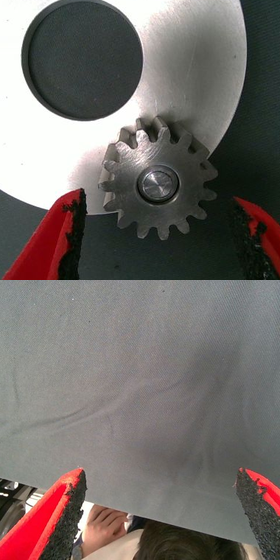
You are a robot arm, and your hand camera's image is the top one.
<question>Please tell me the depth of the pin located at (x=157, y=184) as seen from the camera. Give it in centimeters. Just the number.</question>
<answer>9.7</answer>
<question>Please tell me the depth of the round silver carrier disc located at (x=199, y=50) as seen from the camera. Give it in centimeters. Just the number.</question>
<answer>11.6</answer>
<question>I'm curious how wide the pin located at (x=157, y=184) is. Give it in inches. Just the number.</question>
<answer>0.6</answer>
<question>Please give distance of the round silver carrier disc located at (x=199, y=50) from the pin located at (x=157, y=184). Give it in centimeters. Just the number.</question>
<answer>5.8</answer>
